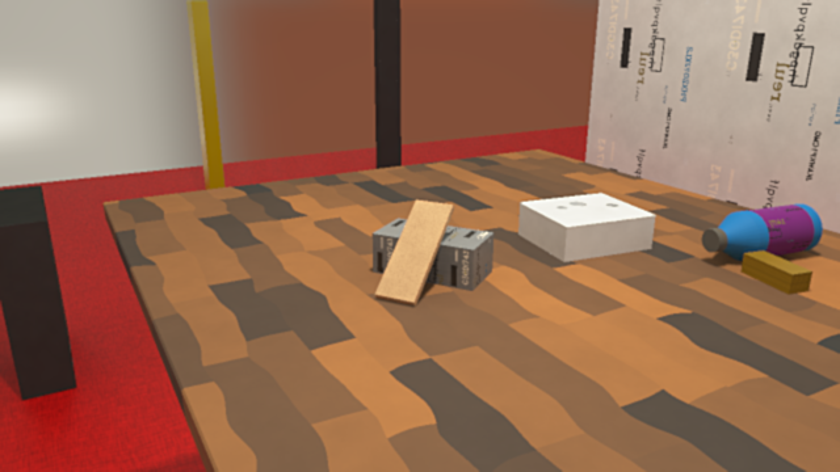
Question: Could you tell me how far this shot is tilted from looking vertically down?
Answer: 71 deg.

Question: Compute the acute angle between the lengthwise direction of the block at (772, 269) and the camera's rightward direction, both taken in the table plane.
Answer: 71 deg.

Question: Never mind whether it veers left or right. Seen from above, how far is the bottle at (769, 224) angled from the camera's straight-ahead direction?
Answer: 69 deg.

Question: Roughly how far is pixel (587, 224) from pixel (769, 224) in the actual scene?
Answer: 9 in.

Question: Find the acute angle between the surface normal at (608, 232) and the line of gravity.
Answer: 90 deg.

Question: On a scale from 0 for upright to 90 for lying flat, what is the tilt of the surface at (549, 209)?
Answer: 89 deg.

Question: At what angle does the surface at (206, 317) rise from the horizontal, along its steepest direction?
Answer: 0 deg.

